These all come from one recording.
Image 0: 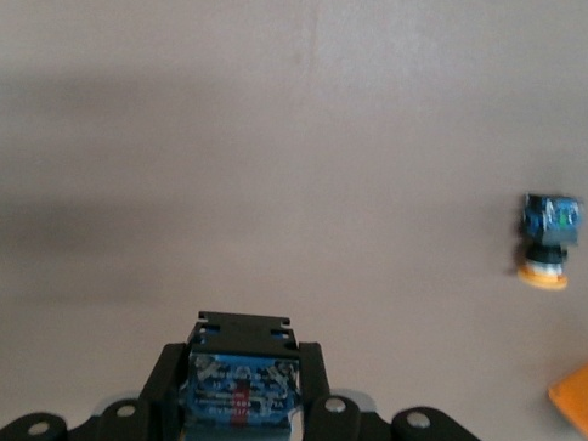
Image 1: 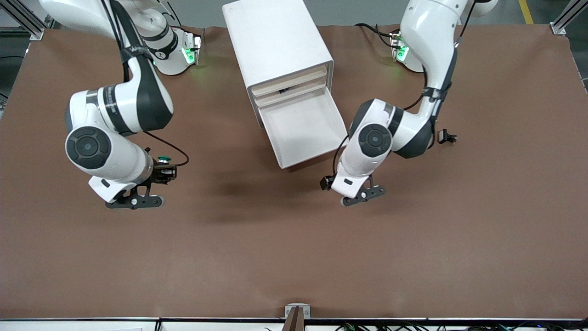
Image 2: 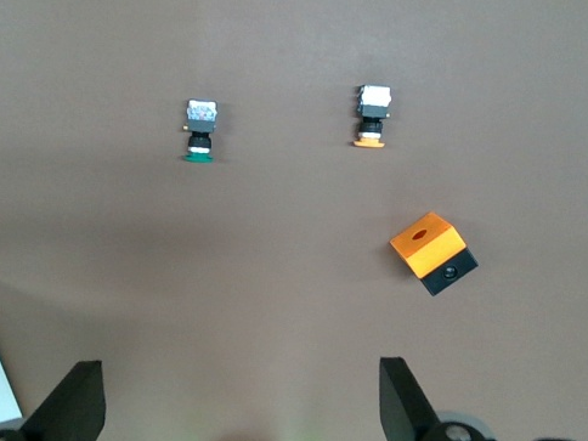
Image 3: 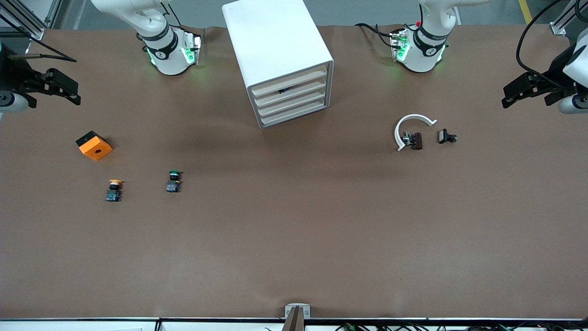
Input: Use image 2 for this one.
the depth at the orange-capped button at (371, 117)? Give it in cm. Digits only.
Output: 58.5
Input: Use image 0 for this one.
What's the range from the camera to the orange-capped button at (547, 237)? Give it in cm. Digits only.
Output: 40.0
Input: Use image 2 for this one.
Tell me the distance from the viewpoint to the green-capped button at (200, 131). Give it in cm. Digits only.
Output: 57.9
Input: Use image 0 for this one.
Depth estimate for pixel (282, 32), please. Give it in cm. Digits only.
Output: 34.1
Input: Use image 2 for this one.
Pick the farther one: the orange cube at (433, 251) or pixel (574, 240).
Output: pixel (574, 240)
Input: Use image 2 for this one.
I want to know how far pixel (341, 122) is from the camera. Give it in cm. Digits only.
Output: 61.2
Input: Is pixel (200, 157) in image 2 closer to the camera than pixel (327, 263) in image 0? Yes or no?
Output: no
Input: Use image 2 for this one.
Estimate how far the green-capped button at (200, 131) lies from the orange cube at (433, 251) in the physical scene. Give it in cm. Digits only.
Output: 32.4
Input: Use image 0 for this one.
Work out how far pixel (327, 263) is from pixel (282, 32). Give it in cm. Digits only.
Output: 19.2
